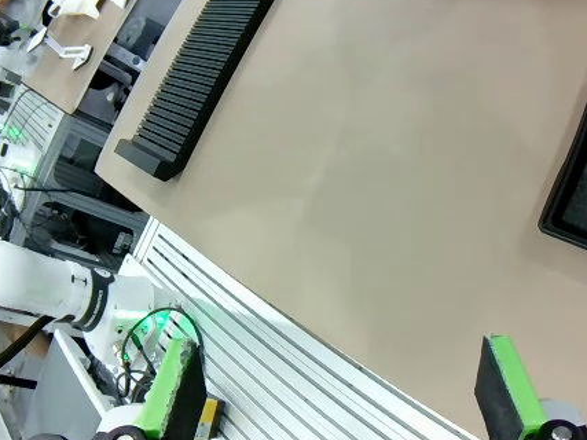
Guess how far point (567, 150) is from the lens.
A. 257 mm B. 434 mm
B.
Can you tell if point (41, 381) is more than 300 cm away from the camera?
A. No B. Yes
A.
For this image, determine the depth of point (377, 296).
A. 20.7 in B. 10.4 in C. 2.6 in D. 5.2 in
A.
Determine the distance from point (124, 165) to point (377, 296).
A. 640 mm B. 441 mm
A.
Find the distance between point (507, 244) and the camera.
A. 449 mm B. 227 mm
A.
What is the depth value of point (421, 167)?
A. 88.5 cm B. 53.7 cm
B.
